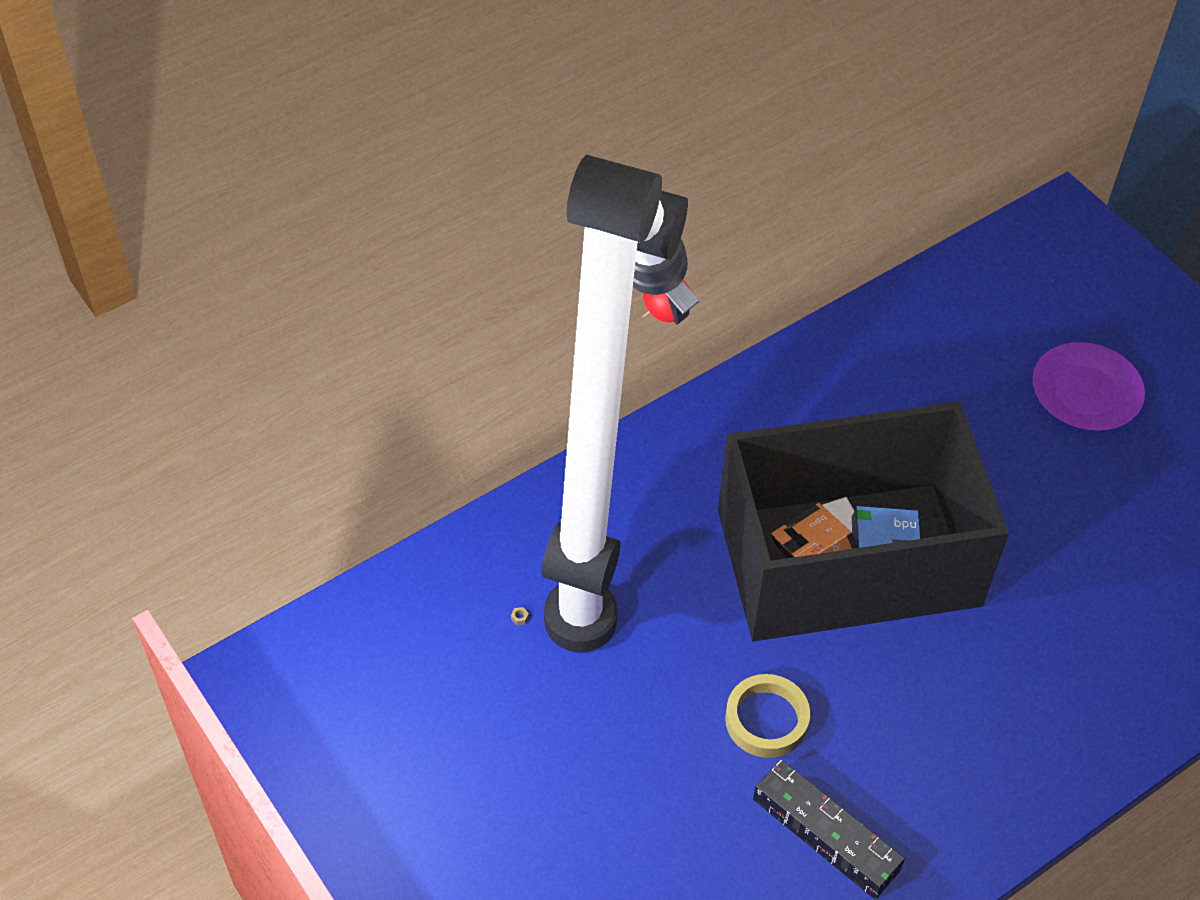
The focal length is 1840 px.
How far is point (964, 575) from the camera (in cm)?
225.2
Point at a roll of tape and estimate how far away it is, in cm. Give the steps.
Pixel: (781, 690)
Opposite edges: (726, 709), (808, 722)
Span in pixels = √((808 - 726)² + (722 - 709)²) = 83 px
Real span ≈ 9.9 cm
Distance = focal length · real span / span in pixels = 1840 · 9.9 / 83 = 219.5 cm
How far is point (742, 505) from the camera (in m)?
2.23
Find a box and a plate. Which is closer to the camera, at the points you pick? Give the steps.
Box: at (828, 829), depth ≈ 210.5 cm
Plate: at (1088, 386), depth ≈ 253.0 cm
Depths: 210.5 < 253.0
Answer: box
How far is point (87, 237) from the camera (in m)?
3.30
